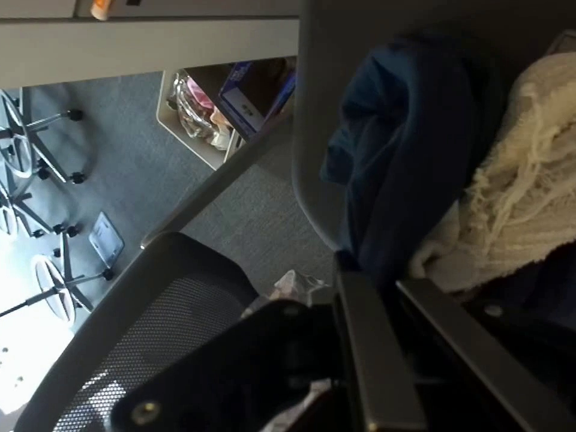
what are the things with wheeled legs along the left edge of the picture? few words rolling stools or chairs
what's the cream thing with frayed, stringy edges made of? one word Fabric
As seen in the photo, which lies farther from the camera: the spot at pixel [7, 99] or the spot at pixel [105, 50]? the spot at pixel [7, 99]
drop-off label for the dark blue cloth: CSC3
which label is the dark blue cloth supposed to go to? The dark blue cloth goes to CSC3.
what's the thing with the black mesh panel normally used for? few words sitting on
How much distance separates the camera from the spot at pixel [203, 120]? 1.62 m
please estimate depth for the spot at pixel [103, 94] 2.24 m
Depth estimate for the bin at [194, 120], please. 1.65 m
